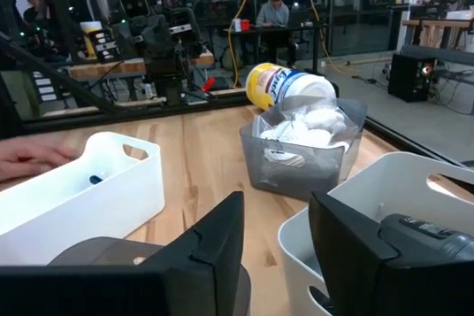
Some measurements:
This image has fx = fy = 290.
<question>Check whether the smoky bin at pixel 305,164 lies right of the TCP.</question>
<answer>Yes</answer>
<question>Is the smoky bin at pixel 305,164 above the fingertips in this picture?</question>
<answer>Yes</answer>
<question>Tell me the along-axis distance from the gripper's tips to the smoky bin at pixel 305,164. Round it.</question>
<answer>0.22 m</answer>
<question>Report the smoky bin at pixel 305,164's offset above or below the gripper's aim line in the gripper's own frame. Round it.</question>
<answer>0.07 m down</answer>
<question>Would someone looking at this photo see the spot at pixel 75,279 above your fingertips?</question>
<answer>No</answer>
